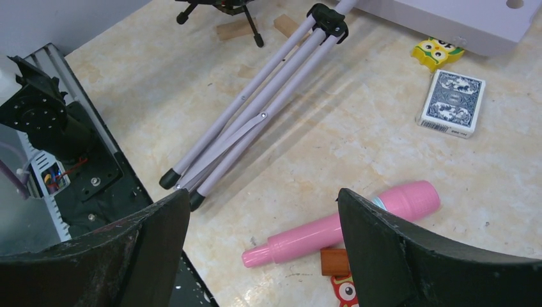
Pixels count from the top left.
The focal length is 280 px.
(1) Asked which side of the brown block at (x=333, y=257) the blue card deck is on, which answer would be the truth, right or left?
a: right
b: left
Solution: a
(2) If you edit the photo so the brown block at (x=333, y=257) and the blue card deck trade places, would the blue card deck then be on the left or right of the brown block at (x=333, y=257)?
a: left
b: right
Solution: a
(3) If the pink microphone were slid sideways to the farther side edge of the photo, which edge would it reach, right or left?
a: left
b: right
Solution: a
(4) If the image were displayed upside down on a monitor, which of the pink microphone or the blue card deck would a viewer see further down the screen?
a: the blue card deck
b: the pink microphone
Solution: a
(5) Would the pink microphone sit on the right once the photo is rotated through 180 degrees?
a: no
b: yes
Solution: a
